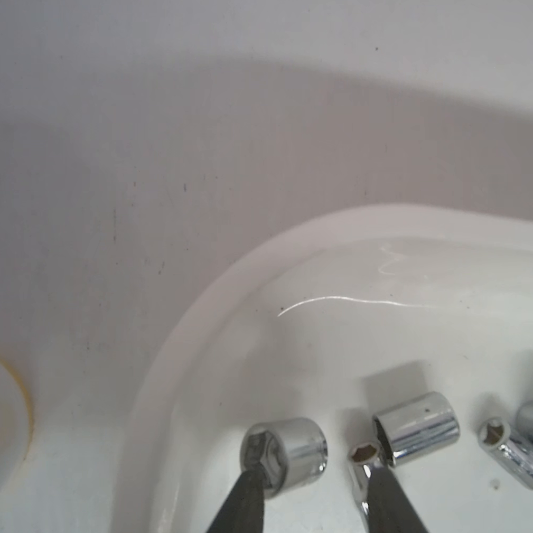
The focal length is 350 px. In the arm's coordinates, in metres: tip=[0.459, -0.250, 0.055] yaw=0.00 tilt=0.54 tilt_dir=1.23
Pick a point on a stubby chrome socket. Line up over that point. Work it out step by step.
Stubby chrome socket: pixel (285, 455)
Spot straight below the gripper: (281, 445)
Gap right in the picture: about 0.001 m
Gap up in the picture: about -0.002 m
Picture right, in the arm's axes = (cos(yaw), sin(yaw)) = (cos(0.00), sin(0.00)) = (1.000, 0.000)
Picture up, in the arm's axes = (-sin(yaw), cos(yaw)) = (0.000, 1.000)
Move = gap right * picture right + gap up * picture up = 0.001 * (1.000, 0.000) + (-0.002) * (0.000, 1.000) = (0.001, -0.002) m
Goal = tip + move = (0.459, -0.250) + (0.001, -0.002) = (0.460, -0.252) m
Length of the move = sqrt(0.001^2 + (-0.002)^2) = 0.002 m
Lined up before moving (within 0.02 m)? 0.002 < 0.02, so yes
